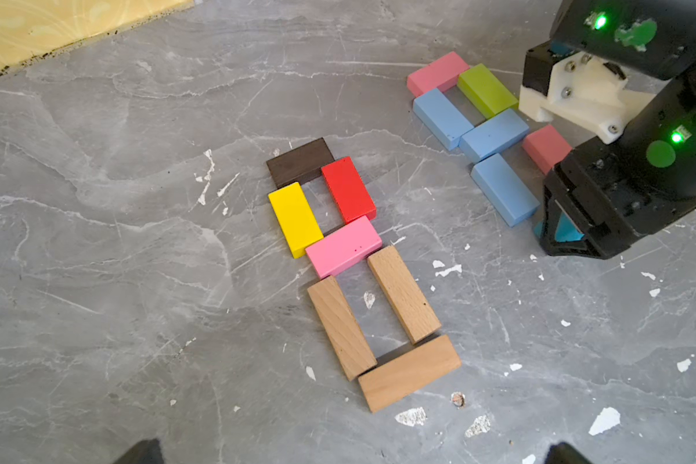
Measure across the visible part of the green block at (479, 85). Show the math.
Physical size ≈ 5.6 cm
Endpoints: (465, 71), (503, 110)
Size in pixels = sqrt((503 - 465)^2 + (110 - 71)^2) = 54 px
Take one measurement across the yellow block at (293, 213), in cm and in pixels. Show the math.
Physical size ≈ 5.6 cm
Endpoints: (283, 187), (307, 245)
Size in pixels = sqrt((307 - 283)^2 + (245 - 187)^2) = 63 px
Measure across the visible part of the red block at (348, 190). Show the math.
Physical size ≈ 5.7 cm
Endpoints: (335, 161), (361, 217)
Size in pixels = sqrt((361 - 335)^2 + (217 - 161)^2) = 62 px
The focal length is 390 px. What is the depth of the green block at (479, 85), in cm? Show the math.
Depth = focal length * physical size / size in pixels = 390 * 5.6 / 54 = 40.4 cm
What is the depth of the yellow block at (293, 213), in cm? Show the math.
Depth = focal length * physical size / size in pixels = 390 * 5.6 / 63 = 34.7 cm
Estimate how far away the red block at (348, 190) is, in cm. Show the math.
Depth = focal length * physical size / size in pixels = 390 * 5.7 / 62 = 35.9 cm
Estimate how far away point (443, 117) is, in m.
0.378
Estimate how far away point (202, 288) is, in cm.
33.3
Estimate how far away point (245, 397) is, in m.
0.295
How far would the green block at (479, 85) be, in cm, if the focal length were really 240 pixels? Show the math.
Depth = focal length * physical size / size in pixels = 240 * 5.6 / 54 = 24.9 cm
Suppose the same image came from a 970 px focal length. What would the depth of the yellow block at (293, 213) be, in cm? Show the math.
Depth = focal length * physical size / size in pixels = 970 * 5.6 / 63 = 86.2 cm
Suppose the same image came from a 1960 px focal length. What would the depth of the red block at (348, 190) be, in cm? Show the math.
Depth = focal length * physical size / size in pixels = 1960 * 5.7 / 62 = 180.2 cm
